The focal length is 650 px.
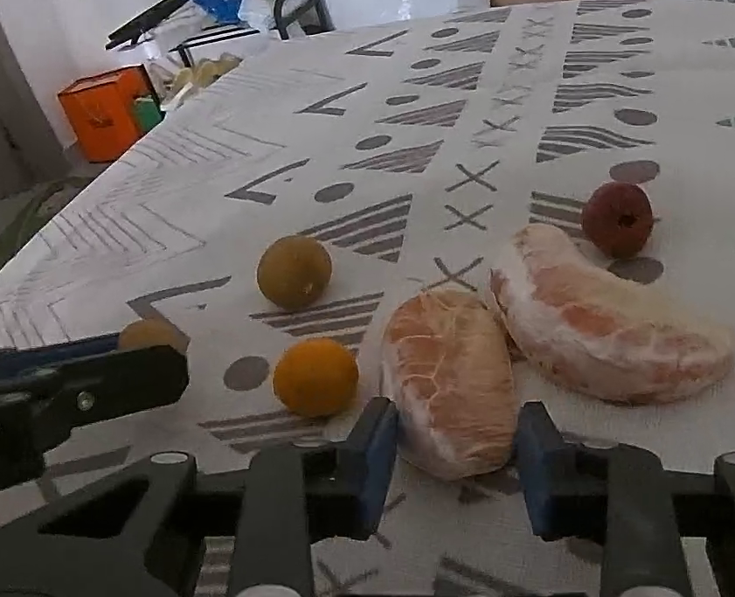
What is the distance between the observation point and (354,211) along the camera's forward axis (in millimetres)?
266

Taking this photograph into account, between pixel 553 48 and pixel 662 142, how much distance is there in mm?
129

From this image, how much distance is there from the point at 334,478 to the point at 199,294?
0.581 ft

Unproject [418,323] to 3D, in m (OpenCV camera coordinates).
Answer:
(0.014, 0.007, 0.179)

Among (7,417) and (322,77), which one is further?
(322,77)

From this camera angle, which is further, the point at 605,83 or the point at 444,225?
the point at 605,83

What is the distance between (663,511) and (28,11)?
9.218 feet

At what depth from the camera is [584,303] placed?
6.86 inches

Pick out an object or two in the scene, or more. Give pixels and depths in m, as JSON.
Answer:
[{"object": "dark red fruit", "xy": [618, 219], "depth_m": 0.198}, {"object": "brown-green fruit", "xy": [294, 272], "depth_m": 0.231}]

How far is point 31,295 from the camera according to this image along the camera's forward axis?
0.315 m

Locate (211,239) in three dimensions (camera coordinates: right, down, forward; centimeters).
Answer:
(-7.2, -2.6, 29.3)

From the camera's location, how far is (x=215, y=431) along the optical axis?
208mm

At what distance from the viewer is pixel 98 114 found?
90.72 inches

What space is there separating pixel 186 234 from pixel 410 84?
0.498 ft

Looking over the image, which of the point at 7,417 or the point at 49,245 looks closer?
the point at 7,417

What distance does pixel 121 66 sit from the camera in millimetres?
2270

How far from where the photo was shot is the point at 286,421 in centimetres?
20.2

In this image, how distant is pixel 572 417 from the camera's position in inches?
6.61
